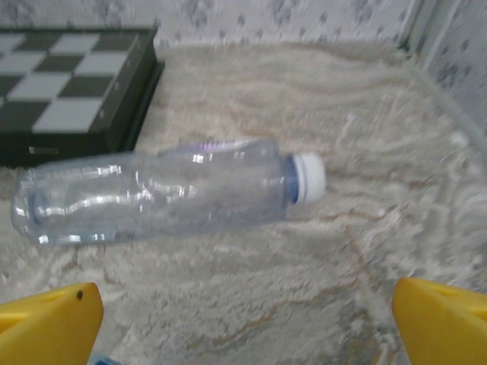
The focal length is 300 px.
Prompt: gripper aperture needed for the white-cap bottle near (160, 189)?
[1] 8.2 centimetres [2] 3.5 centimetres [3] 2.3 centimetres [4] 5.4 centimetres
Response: [4] 5.4 centimetres

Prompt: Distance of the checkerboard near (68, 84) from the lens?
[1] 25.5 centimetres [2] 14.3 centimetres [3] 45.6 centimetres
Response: [1] 25.5 centimetres

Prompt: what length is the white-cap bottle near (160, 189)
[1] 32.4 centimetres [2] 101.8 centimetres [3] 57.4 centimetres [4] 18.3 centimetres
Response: [4] 18.3 centimetres

